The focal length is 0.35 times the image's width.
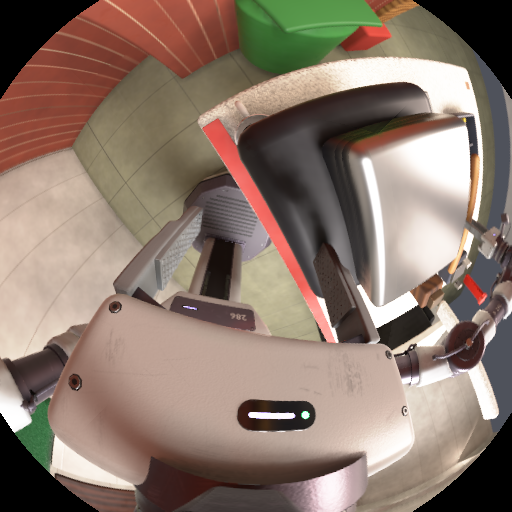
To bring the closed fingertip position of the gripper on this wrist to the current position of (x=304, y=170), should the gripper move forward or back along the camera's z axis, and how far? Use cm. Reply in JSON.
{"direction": "back", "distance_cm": 3.4}

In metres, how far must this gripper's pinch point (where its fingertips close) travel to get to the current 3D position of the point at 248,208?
0.75

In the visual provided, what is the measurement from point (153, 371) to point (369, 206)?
0.11 meters

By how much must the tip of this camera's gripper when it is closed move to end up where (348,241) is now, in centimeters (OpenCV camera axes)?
(7.7, 0.3, 0.0)

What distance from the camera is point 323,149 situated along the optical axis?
92mm

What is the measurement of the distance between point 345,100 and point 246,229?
0.86 metres

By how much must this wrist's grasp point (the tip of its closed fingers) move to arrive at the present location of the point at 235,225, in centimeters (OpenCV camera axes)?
(-11.0, -14.1, 77.2)

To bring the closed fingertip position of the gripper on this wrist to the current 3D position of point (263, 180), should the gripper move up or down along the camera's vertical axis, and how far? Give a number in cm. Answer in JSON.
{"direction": "up", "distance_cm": 3.7}

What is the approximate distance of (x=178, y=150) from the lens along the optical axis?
2.879ft

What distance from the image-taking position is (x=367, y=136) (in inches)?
2.42

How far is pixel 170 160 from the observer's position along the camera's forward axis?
2.977 feet

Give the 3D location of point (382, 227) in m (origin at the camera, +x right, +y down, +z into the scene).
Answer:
(0.070, -0.016, 0.082)

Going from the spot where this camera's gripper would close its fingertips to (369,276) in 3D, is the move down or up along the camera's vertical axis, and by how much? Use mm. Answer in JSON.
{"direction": "down", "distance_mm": 31}

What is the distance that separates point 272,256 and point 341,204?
48.91 inches

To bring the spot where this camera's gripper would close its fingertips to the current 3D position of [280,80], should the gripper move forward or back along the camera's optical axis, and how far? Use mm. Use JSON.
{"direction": "forward", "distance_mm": 67}

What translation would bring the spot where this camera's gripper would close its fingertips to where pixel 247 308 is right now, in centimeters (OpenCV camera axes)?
(-2.5, 13.9, 26.4)

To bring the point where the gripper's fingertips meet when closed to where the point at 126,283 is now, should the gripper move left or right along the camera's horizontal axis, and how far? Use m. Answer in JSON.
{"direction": "left", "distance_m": 0.056}

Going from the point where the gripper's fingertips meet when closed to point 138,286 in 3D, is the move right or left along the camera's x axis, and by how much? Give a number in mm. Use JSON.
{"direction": "left", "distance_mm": 54}

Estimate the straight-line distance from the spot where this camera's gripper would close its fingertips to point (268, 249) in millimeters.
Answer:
1173

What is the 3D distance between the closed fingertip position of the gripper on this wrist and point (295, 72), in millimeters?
329
